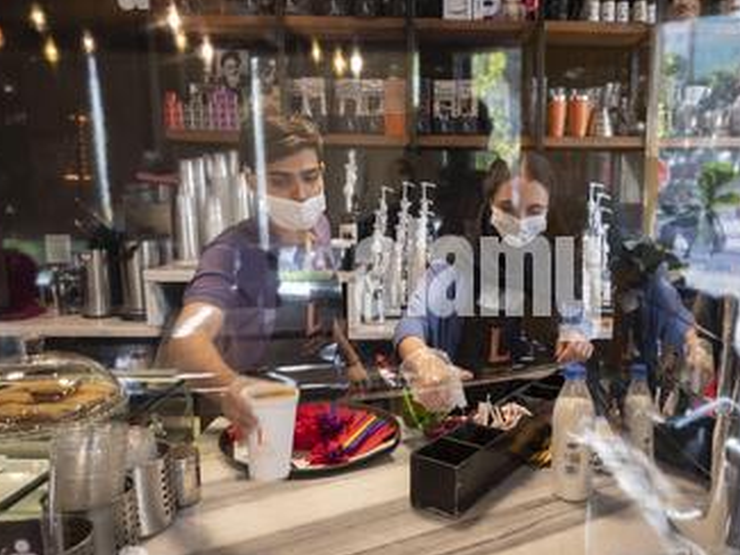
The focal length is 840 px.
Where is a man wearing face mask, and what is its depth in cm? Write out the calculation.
Location: (260, 278)
Opposite edges: (226, 415), (306, 121)
Apparent size = √((306 - 226)² + (415 - 121)²) = 305 px
Real size ≈ 76.7 cm
Depth = focal length · real size / apparent size = 840 · 76.7 / 305 = 211.2 cm
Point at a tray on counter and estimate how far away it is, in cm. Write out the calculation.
Location: (322, 469)
Opposite edges: (228, 460), (401, 435)
Apparent size = √((401 - 228)² + (460 - 435)²) = 175 px
Real size ≈ 28.8 cm
Depth = focal length · real size / apparent size = 840 · 28.8 / 175 = 138.2 cm
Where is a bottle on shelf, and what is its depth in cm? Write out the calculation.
Location: (572, 437)
Opposite edges: (572, 501), (574, 365)
Apparent size = √((574 - 572)² + (501 - 365)²) = 136 px
Real size ≈ 20.9 cm
Depth = focal length · real size / apparent size = 840 · 20.9 / 136 = 129.1 cm
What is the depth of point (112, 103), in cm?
246.9
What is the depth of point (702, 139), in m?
2.775
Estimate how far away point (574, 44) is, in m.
2.747
